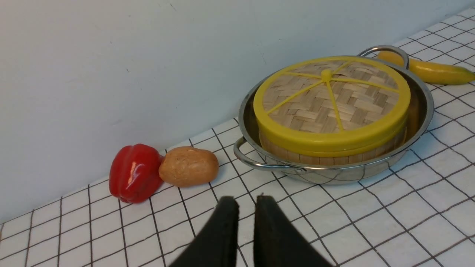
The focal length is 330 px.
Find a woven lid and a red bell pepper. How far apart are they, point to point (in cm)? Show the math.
Woven lid: at (332, 101), depth ≈ 46.9 cm
Red bell pepper: at (136, 181), depth ≈ 49.7 cm
Offset across the image ≈ 30.5 cm
Depth offset = 49.7 − 46.9 = 2.8 cm
Total distance = √(offset across the image² + depth offset²) = √(30.5² + 2.8²) = 30.6 cm
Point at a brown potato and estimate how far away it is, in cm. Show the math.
Pixel: (188, 168)
Edge pixels: (160, 166), (218, 166)
Span in the image = 218 − 160 = 58 px
Real span ≈ 8.8 cm
Distance from the camera = focal length × real span / span in the image = 330 × 8.8 / 58 = 50.1 cm
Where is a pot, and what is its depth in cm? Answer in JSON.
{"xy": [335, 174], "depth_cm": 43.0}
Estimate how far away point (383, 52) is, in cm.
60.0
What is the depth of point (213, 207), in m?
0.49
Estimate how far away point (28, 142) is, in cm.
50.8
